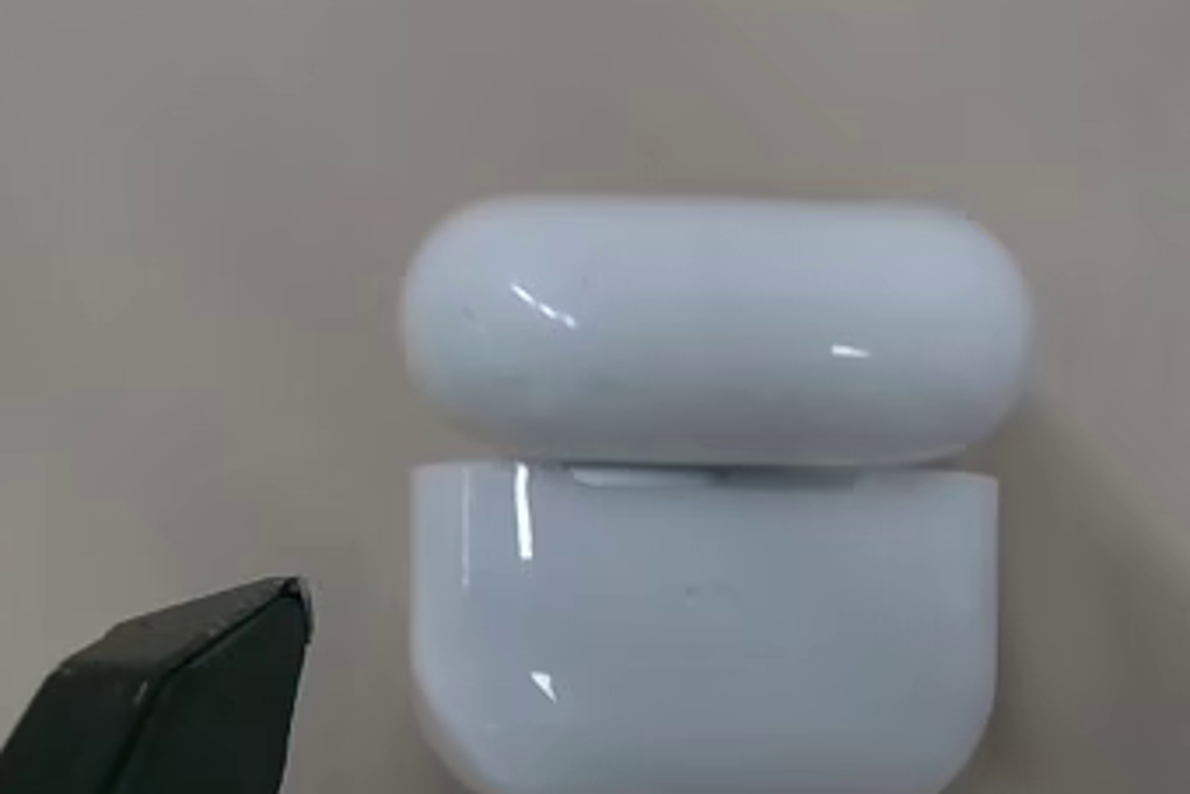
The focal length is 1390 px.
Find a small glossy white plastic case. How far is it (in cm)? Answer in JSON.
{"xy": [687, 610], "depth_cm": 10.7}
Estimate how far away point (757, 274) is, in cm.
9.5
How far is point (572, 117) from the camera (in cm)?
12.5
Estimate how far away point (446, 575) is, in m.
0.109
